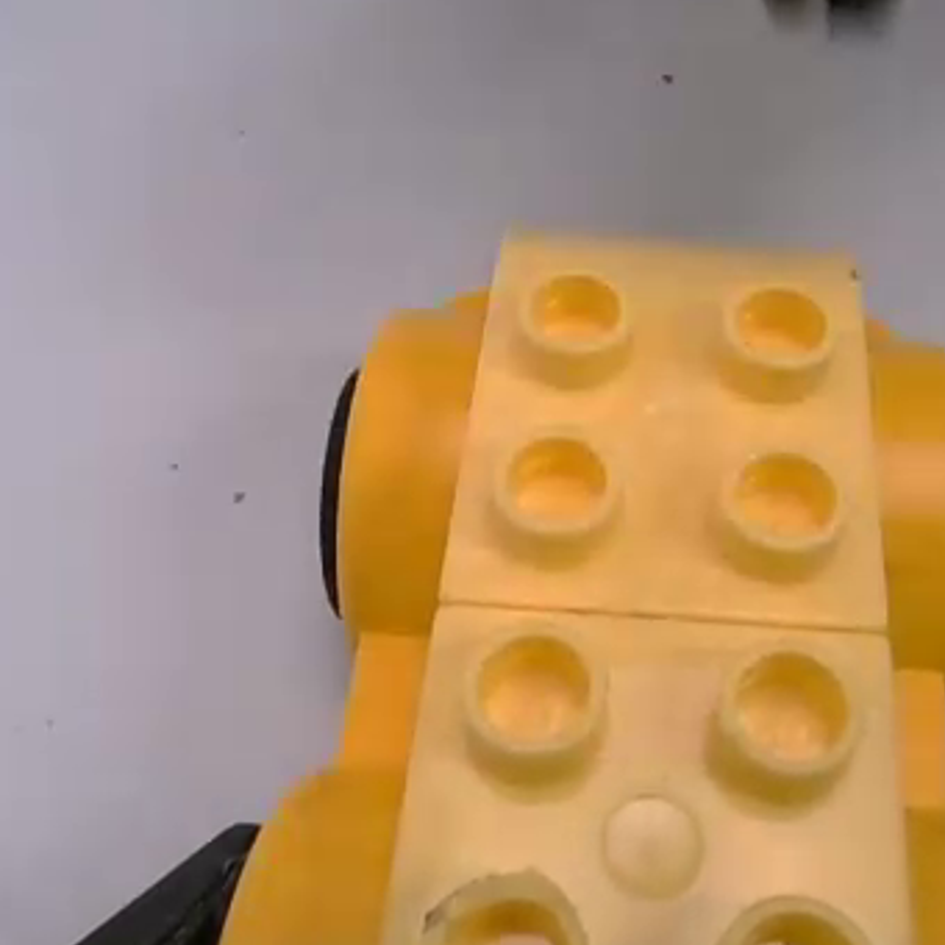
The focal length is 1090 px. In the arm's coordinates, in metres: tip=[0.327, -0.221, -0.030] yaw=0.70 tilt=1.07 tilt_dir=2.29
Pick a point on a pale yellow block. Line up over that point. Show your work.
Pale yellow block: pixel (665, 459)
Going straight down, the gripper lands at: (618, 890)
Error right in the image: about 0.004 m
Error up in the image: about 0.022 m
Image right, in the arm's axes = (cos(yaw), sin(yaw)) = (cos(0.70), sin(0.70)) = (0.765, 0.644)
Image up, in the arm's axes = (-sin(yaw), cos(yaw)) = (-0.644, 0.765)
Move = error right * image right + error up * image up = 0.004 * (0.765, 0.644) + 0.022 * (-0.644, 0.765) = (-0.011, 0.019) m
Goal = tip + move = (0.327, -0.221) + (-0.011, 0.019) = (0.316, -0.202) m
Distance to move = sqrt((-0.011)^2 + 0.019^2) = 0.022 m
Lined up before moving (within 0.02 m)? 0.022 >= 0.02, so no
